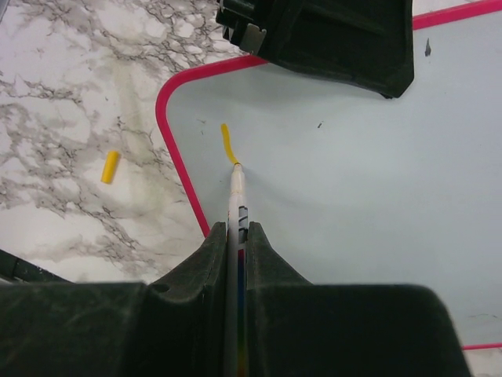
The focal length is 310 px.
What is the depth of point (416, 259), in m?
0.232
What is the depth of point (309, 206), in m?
0.199
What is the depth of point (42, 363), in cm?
3.0
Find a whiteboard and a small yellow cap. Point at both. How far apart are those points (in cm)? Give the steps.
Whiteboard: at (372, 188), depth ≈ 19.3 cm
Small yellow cap: at (112, 159), depth ≈ 39.5 cm
Gap in the image plane ≈ 25.9 cm
Depth gap = 39.5 - 19.3 = 20.2 cm
Straight-line distance = √(gap in the image plane² + depth gap²) = √(25.9² + 20.2²) = 32.8 cm
